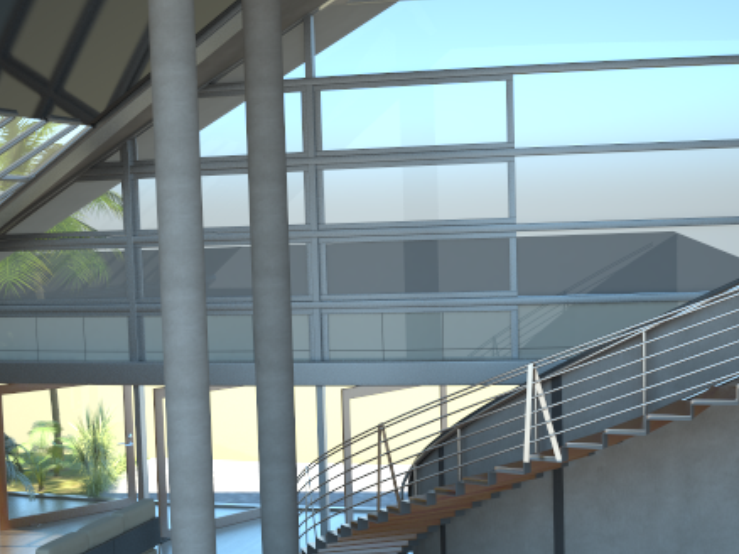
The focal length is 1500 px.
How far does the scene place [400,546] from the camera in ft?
50.3

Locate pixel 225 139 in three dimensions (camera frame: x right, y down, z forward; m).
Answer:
(-1.82, -1.73, 18.98)

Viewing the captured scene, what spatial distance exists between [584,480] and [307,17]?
7.70 metres

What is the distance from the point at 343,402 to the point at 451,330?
62.9 inches

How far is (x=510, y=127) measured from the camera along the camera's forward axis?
18.1 m

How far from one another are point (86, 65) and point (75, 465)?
702 cm

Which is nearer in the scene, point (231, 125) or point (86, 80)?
point (86, 80)

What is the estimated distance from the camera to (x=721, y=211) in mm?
17839

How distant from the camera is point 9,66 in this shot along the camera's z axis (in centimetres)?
1463

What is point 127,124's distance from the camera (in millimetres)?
18818

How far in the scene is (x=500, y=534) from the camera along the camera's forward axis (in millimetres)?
14050

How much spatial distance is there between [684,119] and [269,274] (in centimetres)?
594

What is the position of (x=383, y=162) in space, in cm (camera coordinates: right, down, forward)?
(17, -138, 1843)

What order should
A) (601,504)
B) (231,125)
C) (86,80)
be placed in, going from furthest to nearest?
(231,125) > (86,80) > (601,504)

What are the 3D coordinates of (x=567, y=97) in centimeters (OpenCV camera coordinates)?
(235, -212, 1801)

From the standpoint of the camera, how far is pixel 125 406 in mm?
21369

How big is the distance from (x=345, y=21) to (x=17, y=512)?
25.9 feet

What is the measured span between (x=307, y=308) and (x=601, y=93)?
440 centimetres

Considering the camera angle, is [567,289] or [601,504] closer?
[601,504]

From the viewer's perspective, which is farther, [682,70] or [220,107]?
[220,107]

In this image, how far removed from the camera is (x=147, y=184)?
762 inches

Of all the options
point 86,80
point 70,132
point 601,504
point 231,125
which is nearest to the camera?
point 601,504

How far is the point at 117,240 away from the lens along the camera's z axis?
19485 millimetres
